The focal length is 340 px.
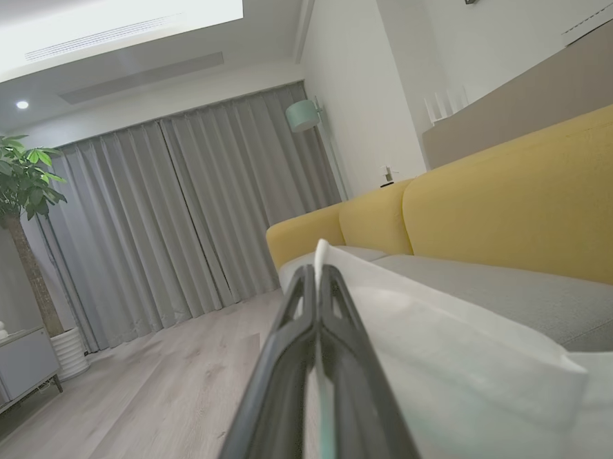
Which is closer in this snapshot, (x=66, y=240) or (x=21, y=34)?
(x=21, y=34)

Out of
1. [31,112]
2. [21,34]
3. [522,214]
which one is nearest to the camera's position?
[522,214]

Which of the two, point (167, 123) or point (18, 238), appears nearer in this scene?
point (18, 238)

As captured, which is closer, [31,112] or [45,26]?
[45,26]

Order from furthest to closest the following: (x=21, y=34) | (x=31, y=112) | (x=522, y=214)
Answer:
(x=31, y=112) > (x=21, y=34) > (x=522, y=214)

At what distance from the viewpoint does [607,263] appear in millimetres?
647

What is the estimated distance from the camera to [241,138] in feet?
11.621

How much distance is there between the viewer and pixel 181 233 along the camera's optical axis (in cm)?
341.7

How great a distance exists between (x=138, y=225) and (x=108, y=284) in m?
0.649

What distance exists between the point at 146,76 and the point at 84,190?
4.037 feet

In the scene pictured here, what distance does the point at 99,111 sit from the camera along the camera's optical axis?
328.3cm

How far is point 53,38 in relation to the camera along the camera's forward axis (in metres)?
2.518

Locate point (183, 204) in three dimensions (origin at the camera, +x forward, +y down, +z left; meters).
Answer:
(3.430, -0.250, 1.227)

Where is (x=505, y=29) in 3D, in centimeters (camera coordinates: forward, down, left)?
(139.8, -83.5, -82.9)

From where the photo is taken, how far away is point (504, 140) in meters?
1.245

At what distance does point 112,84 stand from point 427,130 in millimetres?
2805

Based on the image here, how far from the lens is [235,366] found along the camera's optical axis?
1.752 m

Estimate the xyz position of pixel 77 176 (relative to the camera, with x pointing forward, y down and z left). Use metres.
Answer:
(3.286, -0.514, 2.198)

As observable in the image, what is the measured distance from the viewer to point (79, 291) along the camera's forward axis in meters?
3.252

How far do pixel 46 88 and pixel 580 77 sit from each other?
3.519m

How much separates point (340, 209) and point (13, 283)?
2.645m

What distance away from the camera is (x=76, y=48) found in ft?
8.512

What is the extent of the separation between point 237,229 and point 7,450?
236.3cm
